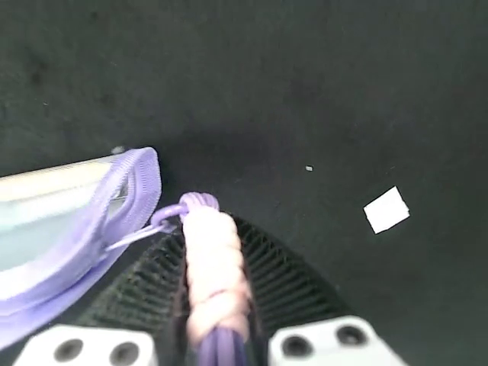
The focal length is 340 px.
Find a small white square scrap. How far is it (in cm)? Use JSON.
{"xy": [386, 210], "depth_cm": 22.4}
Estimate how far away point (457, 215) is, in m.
0.23
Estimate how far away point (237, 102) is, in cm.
20.2
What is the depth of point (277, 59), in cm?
19.5
